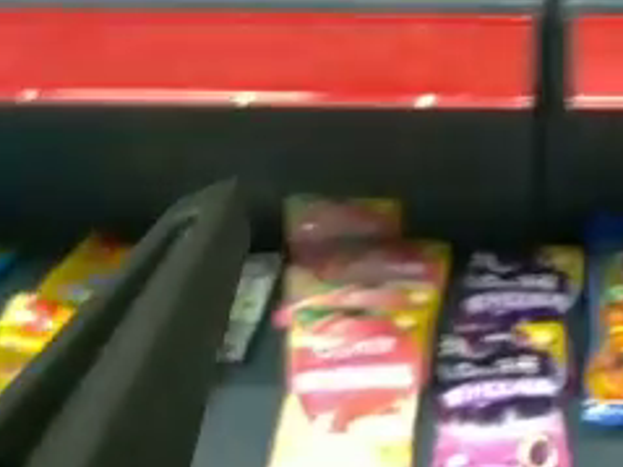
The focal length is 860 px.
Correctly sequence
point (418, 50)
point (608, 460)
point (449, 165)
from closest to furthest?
point (418, 50) < point (608, 460) < point (449, 165)

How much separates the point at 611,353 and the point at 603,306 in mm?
49

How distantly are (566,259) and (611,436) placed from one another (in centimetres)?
18.4

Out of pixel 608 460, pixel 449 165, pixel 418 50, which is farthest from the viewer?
pixel 449 165

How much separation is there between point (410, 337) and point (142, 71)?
377 millimetres

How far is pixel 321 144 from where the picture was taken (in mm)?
824

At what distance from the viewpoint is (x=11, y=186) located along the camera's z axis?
0.94 metres

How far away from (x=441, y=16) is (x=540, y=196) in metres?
0.46

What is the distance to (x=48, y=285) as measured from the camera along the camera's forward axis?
35.14 inches

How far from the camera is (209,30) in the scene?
1.318ft

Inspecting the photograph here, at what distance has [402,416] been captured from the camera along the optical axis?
685mm

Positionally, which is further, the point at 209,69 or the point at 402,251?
the point at 402,251

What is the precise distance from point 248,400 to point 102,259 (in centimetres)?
24.5

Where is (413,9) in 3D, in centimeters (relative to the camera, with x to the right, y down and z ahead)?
(4.5, -9.7, 37.5)

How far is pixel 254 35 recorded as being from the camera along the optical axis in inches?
15.61

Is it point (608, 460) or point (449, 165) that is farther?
point (449, 165)

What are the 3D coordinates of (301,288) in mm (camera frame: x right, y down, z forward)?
(-5, 49, 794)

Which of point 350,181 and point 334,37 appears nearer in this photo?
point 334,37

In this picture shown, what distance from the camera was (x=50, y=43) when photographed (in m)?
0.43

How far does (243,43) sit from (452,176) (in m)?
0.44

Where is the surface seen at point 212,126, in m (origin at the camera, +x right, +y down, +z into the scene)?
(-0.085, -0.098, 0.841)

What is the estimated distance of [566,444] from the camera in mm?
643

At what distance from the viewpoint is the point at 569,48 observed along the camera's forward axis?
366 mm
